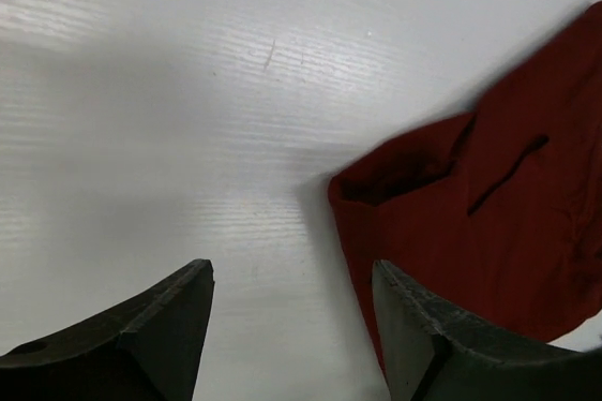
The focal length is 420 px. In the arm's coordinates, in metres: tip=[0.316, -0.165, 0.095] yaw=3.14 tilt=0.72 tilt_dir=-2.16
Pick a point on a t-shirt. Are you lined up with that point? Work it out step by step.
T-shirt: at (509, 205)
Where the gripper would land if lowered vertically: (227, 209)
Error right in the image ~ 0.200 m
Error up in the image ~ -0.020 m
Image right, in the arm's axes = (cos(yaw), sin(yaw)) = (cos(3.14), sin(3.14)) = (-1.000, 0.002)
Image up, in the arm's axes = (-sin(yaw), cos(yaw)) = (-0.002, -1.000)
Move = error right * image right + error up * image up = 0.200 * (-1.000, 0.002) + (-0.020) * (-0.002, -1.000) = (-0.200, 0.020) m
New position = tip + move = (0.316, -0.165) + (-0.200, 0.020) = (0.116, -0.145) m
Distance to move = sqrt((-0.200)**2 + 0.020**2) = 0.201 m
Lined up (within 0.02 m)? 0.201 >= 0.02, so no
